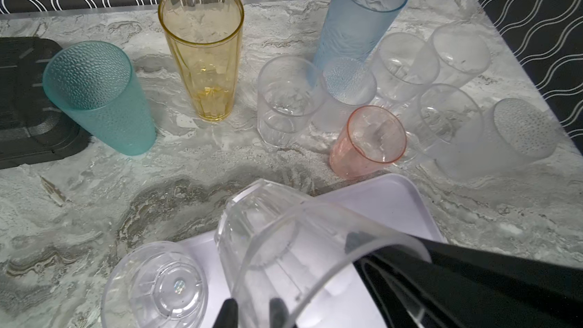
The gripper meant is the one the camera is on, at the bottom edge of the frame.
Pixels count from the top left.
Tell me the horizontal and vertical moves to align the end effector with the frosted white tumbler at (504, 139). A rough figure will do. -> Right: 12 inches; up: 0 inches
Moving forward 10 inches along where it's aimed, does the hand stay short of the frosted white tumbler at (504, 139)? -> No
